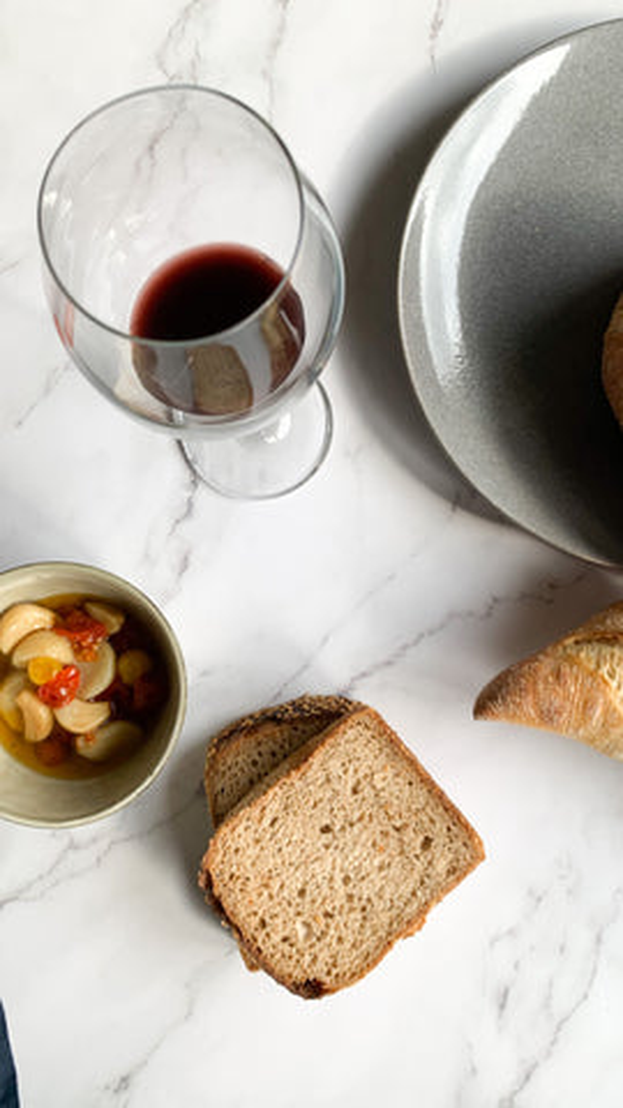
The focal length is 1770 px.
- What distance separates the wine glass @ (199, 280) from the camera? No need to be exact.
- ~66cm
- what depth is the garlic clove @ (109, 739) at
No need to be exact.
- ~71cm
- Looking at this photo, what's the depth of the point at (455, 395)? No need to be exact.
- ~72cm
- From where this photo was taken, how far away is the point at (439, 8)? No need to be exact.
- ~74cm
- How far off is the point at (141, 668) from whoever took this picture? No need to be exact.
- ~71cm
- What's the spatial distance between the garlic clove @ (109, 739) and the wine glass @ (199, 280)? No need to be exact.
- ~19cm
